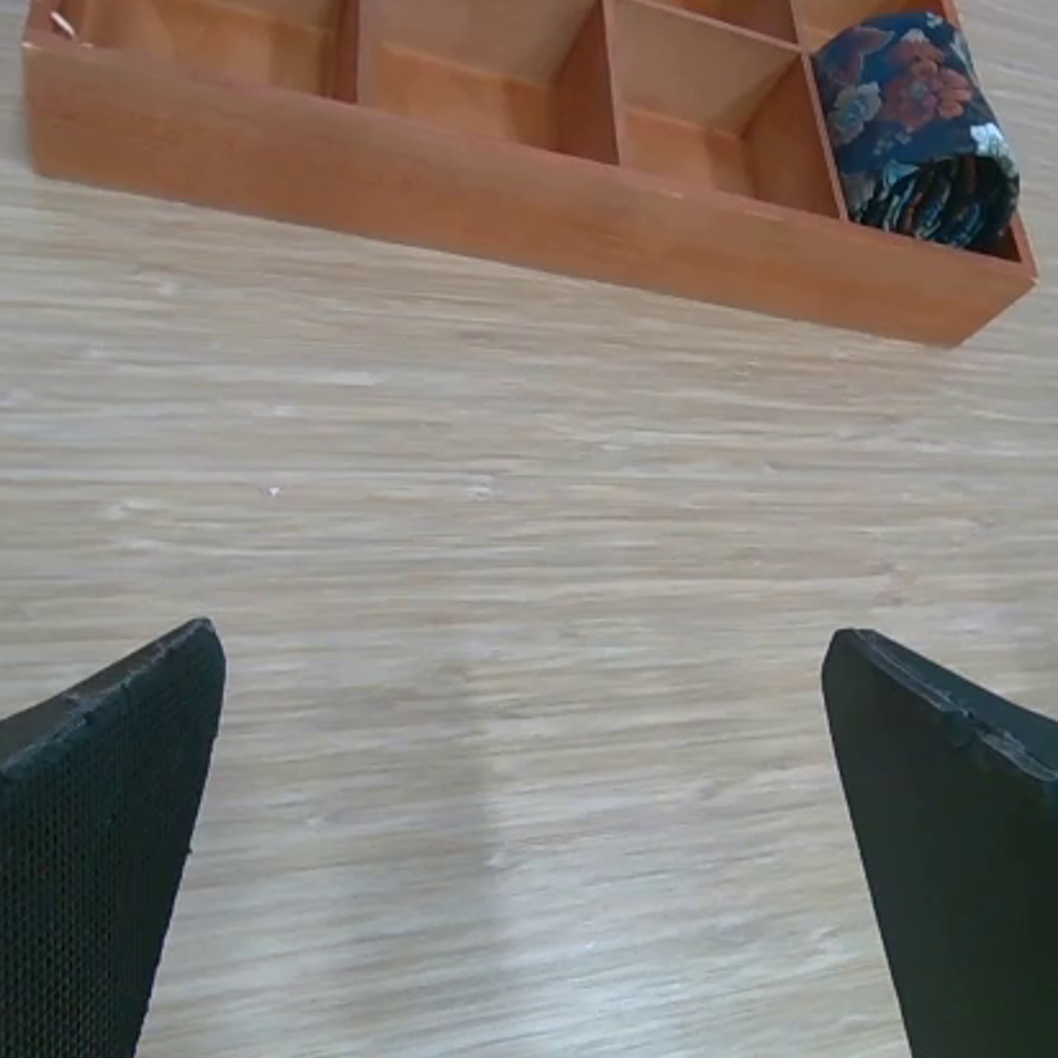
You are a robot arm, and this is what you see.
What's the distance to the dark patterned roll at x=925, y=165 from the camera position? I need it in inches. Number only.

13.5

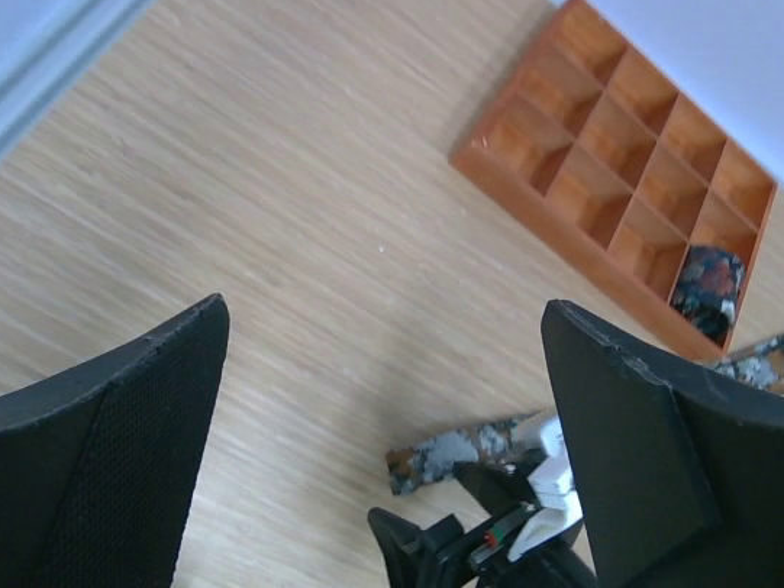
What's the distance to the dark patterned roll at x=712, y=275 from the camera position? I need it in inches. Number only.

22.0

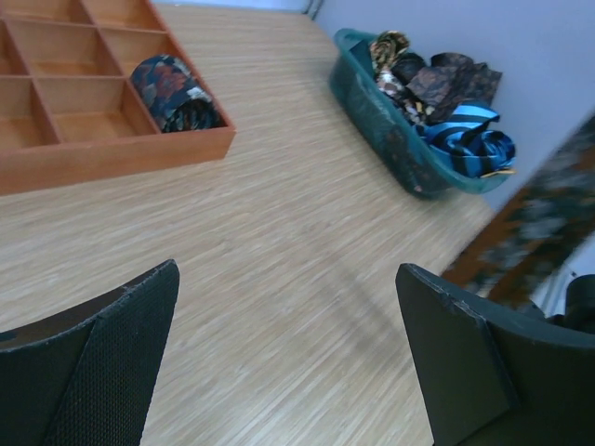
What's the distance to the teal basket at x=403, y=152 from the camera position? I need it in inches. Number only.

22.3

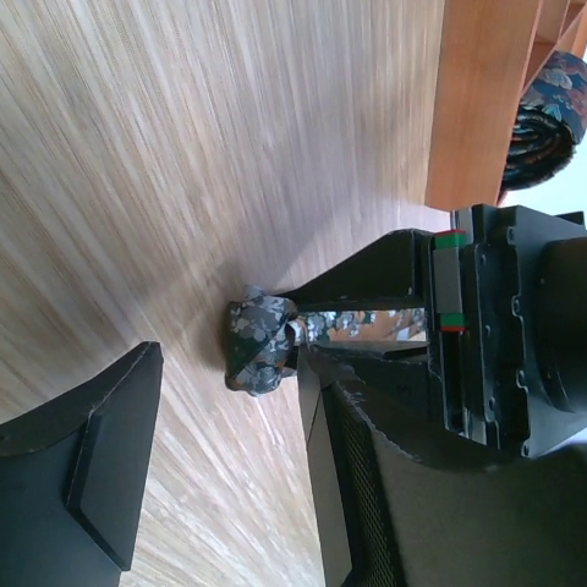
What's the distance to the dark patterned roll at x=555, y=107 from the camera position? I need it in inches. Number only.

11.2

